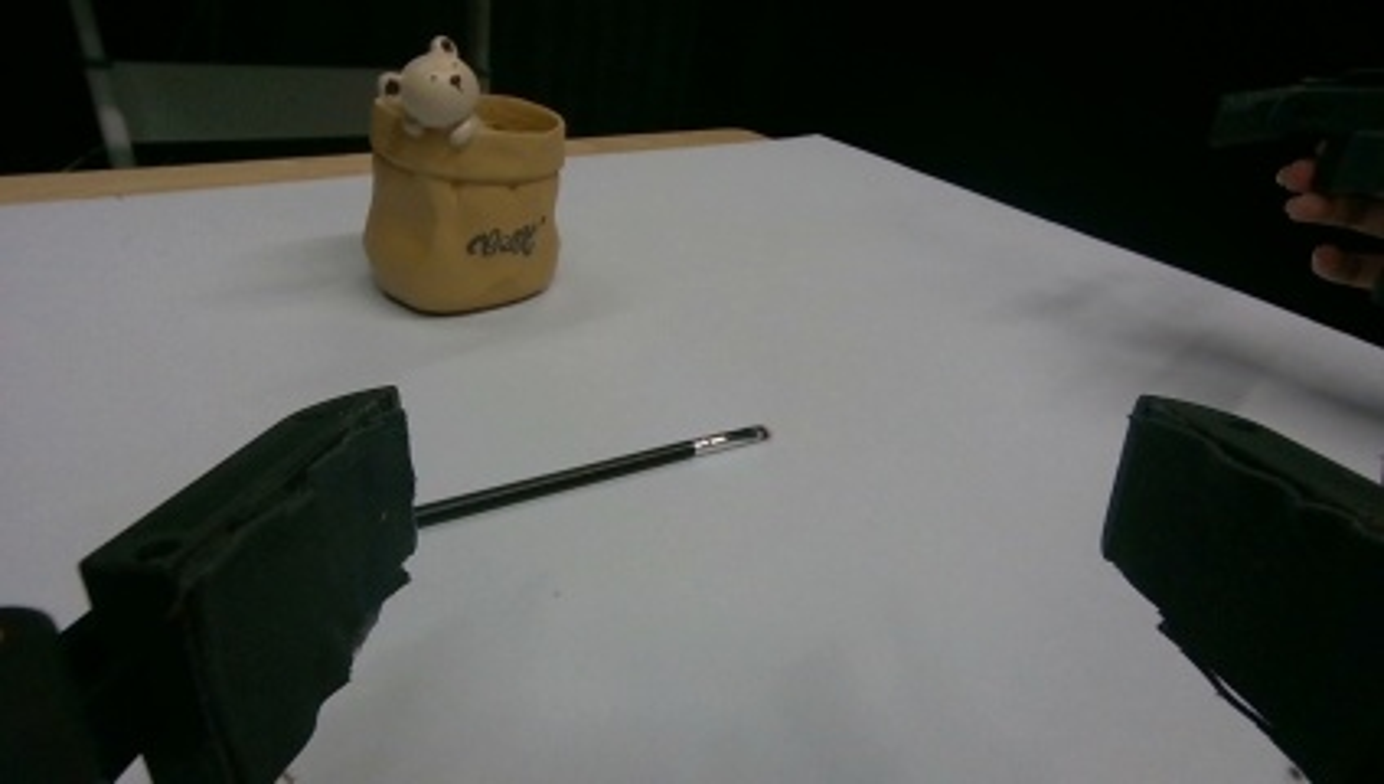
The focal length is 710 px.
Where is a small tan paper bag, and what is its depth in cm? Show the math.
Position in the image: (465, 240)
Edges: (375, 200), (554, 207)
Span in pixels = √((554 - 375)² + (207 - 200)²) = 179 px
True span ≈ 7.2 cm
Depth = focal length × true span / span in pixels = 710 × 7.2 / 179 = 28.6 cm
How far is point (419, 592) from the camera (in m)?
0.184
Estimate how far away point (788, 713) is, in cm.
17.4
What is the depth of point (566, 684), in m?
0.170
